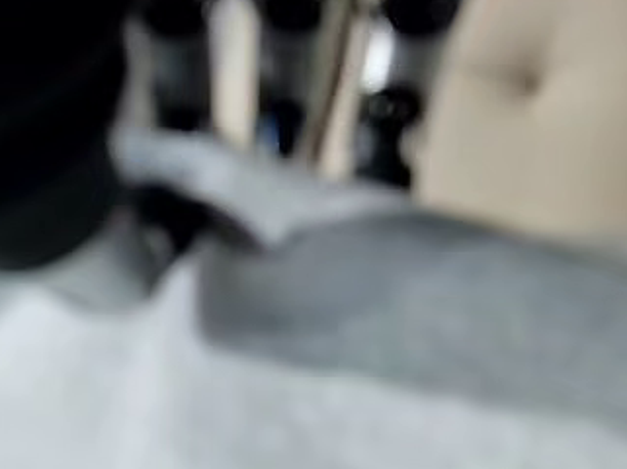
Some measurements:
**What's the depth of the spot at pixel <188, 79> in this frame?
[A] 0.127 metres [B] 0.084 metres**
A

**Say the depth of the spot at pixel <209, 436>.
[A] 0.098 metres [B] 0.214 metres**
A

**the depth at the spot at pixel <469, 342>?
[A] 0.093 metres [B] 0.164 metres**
A

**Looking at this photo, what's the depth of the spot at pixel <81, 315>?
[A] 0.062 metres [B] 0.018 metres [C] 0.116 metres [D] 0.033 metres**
C

